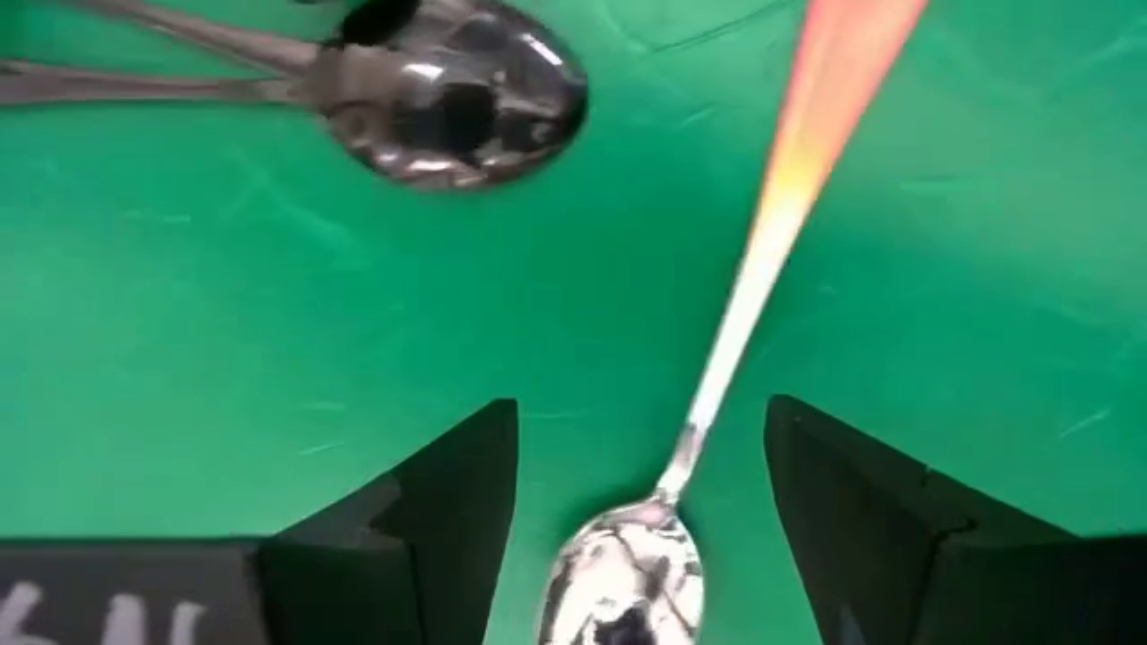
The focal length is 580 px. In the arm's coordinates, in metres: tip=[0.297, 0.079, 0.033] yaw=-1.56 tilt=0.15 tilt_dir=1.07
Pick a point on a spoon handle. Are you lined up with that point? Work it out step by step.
Spoon handle: pixel (264, 51)
Spot straight below the gripper: (642, 358)
Offset right in the picture ~ -0.086 m
Offset up in the picture ~ 0.072 m
Picture right, in the arm's axes = (cos(yaw), sin(yaw)) = (cos(-1.56), sin(-1.56)) = (0.011, -1.000)
Picture up, in the arm's axes = (-sin(yaw), cos(yaw)) = (1.000, 0.011)
Move = offset right * picture right + offset up * picture up = -0.086 * (0.011, -1.000) + 0.072 * (1.000, 0.011) = (0.071, 0.087) m
New position = tip + move = (0.297, 0.079) + (0.071, 0.087) = (0.368, 0.166) m
Length of the move = sqrt(0.071**2 + 0.087**2) = 0.112 m
Lined up (within 0.02 m)? 0.112 >= 0.02, so no
